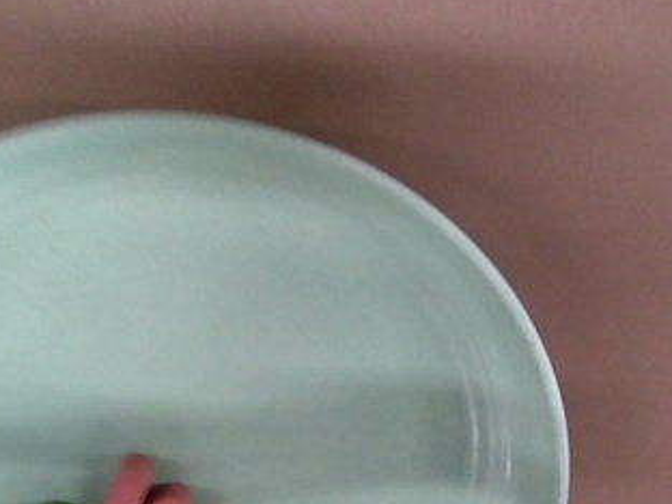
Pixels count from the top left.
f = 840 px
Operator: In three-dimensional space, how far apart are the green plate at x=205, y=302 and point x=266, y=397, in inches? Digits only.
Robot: 1.2
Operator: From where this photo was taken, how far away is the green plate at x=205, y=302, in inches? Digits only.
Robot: 8.6
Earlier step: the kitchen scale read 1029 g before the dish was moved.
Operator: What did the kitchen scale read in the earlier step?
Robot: 1029 g
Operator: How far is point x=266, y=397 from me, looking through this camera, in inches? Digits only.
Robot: 9.0
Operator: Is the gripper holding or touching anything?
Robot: It doesn't appear to be holding anything, though its pinkish-red tips are over the pale green dish and may be touching it.
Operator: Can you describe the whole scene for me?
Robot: A round, pale green dish with a raised rim fills much of the view, resting on a plain brownish-pink surface. The dish looks empty, and part of it runs past the left and bottom edges. Pinkish-red tips, probably the gripper's, poke in at the bottom left, and the image is a bit blurry.
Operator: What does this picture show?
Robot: It shows a close, slightly blurry view of a pale green plate or shallow dish on a brownish-pink surface, with pinkish-red tips at the bottom edge.
